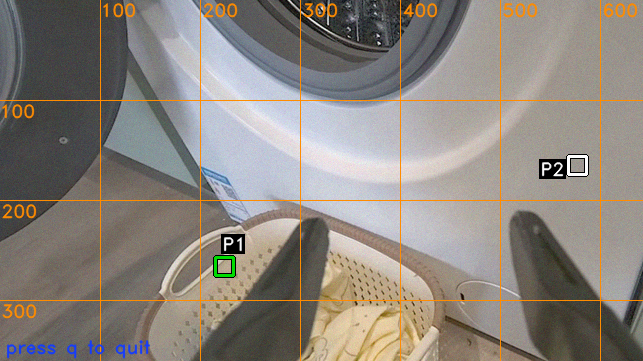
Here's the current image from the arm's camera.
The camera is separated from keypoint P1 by 0.558 metres.
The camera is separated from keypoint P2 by 0.259 metres.
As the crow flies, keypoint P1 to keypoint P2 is 0.419 metres.
